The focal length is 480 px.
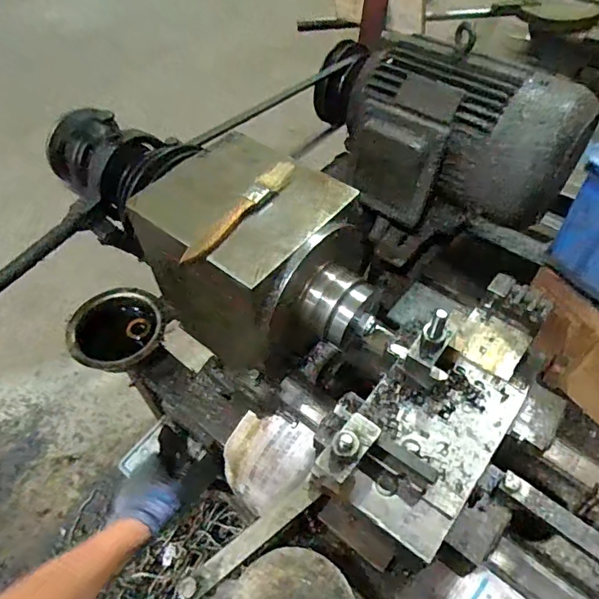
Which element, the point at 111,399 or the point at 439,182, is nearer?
the point at 439,182

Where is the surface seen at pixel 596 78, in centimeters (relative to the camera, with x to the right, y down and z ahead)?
(78.6, -58.5, 126.7)

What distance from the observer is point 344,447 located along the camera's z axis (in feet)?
1.159

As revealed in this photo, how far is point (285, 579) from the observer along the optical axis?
37.4 centimetres

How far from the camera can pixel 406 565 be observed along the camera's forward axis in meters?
0.403

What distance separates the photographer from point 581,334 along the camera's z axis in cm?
56.7

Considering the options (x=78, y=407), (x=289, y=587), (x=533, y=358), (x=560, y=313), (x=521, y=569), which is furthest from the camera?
(x=78, y=407)

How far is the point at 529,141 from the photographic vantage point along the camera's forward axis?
573 millimetres

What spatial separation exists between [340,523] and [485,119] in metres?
0.488

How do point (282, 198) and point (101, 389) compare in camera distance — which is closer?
point (282, 198)

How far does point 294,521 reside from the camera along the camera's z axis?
41.9 cm

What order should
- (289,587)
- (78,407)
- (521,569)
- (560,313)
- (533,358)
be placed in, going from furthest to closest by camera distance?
1. (78,407)
2. (560,313)
3. (533,358)
4. (521,569)
5. (289,587)

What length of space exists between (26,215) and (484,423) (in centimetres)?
118.2

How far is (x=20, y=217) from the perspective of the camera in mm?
1181

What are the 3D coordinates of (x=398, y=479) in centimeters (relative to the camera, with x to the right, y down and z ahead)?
(8.1, 14.7, 39.0)

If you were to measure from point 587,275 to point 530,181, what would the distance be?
13.2 cm

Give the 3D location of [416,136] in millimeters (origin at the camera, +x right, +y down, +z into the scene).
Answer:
(144, -201, 590)

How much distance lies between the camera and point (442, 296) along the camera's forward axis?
1110mm

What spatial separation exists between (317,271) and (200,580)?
27.7 centimetres

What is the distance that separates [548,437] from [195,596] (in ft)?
1.161

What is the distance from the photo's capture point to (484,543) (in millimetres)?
416

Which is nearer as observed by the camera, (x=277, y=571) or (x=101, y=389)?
(x=277, y=571)

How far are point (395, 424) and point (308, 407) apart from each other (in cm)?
12.3
